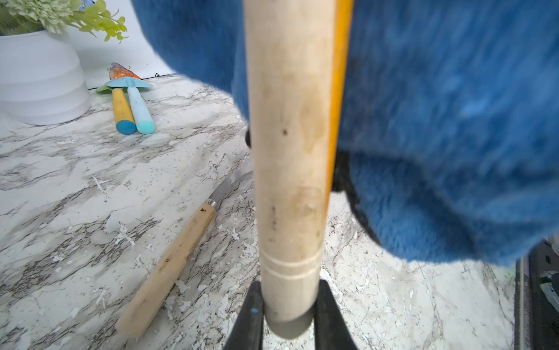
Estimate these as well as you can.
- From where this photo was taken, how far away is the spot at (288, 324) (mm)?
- I'd say 69 mm.
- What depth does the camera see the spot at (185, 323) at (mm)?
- Looks like 181 mm.
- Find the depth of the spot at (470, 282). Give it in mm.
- Somewhere near 255 mm.
